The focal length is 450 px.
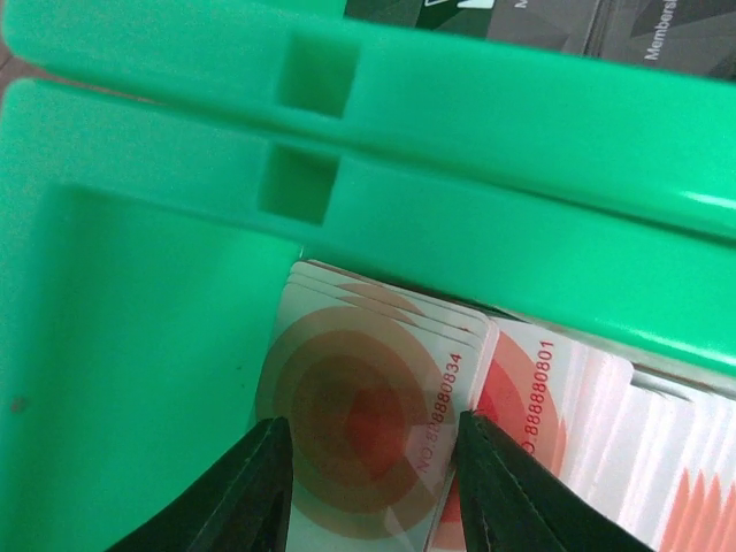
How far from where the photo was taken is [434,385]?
98 mm

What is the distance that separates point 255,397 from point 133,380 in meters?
0.042

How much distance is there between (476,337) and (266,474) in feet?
0.160

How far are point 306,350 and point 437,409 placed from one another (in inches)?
1.29

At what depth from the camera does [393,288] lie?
0.099 meters

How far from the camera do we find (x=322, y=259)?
0.348 feet

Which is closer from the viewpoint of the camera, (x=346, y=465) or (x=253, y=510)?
(x=253, y=510)

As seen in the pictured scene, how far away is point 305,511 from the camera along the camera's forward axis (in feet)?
0.348

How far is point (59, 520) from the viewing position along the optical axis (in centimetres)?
6.6

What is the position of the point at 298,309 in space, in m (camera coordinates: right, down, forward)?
(-0.017, 0.007, 0.105)

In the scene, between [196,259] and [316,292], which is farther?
[316,292]

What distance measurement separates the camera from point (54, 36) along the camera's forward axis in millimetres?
47

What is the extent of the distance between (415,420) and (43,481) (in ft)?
0.218

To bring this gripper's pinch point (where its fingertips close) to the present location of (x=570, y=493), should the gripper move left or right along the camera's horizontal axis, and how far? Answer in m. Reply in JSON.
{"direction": "right", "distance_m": 0.027}

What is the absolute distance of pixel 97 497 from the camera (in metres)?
0.071

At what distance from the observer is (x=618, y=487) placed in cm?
9.0

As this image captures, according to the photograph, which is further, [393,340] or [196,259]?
[393,340]

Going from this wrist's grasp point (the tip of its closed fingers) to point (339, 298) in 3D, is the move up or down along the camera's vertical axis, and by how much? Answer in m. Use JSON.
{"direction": "up", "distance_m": 0.031}

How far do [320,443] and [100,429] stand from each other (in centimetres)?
5.0

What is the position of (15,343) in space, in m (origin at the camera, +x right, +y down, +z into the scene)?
(-0.041, 0.007, 0.052)

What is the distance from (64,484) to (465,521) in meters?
0.071

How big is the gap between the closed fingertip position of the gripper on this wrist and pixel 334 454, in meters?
0.015

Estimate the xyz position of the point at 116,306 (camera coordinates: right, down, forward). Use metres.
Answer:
(-0.036, 0.004, 0.064)

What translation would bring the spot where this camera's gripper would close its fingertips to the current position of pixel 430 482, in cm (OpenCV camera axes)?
(1.2, 0.9, 0.3)

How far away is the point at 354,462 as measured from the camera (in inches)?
4.05
